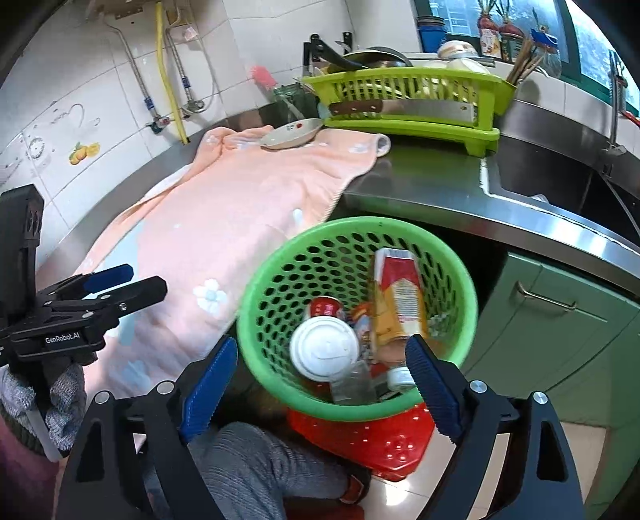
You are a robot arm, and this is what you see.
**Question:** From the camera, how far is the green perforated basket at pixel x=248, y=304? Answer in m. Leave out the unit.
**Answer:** 0.287

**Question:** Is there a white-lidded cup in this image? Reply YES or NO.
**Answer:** YES

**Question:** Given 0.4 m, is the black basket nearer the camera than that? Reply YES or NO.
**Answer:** not in the image

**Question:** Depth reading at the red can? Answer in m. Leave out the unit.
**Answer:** 0.366

